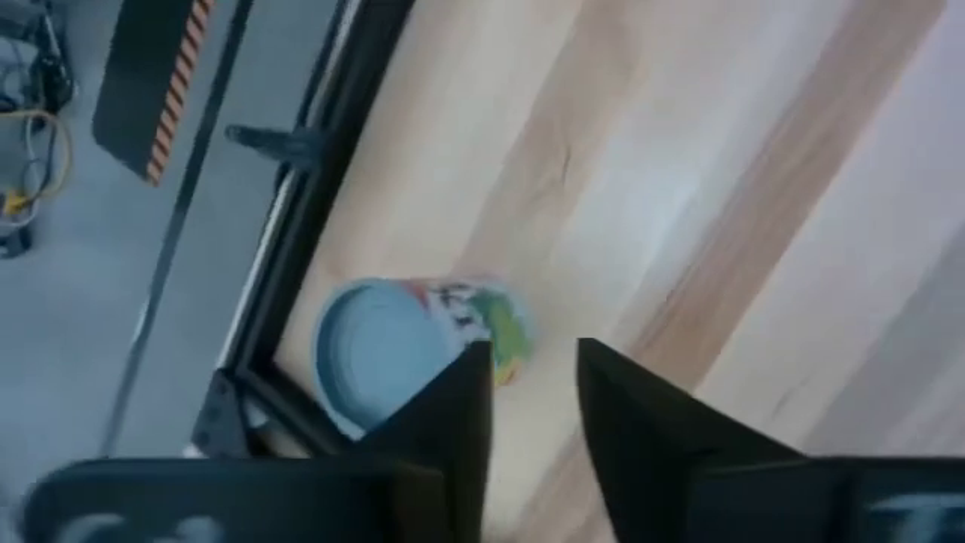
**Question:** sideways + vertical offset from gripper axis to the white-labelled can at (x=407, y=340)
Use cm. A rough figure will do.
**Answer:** Left 4 centimeters, then down 3 centimeters

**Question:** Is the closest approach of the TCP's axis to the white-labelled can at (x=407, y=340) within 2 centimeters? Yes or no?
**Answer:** No

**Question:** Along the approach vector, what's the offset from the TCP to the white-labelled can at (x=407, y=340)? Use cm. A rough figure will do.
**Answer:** 7 centimeters

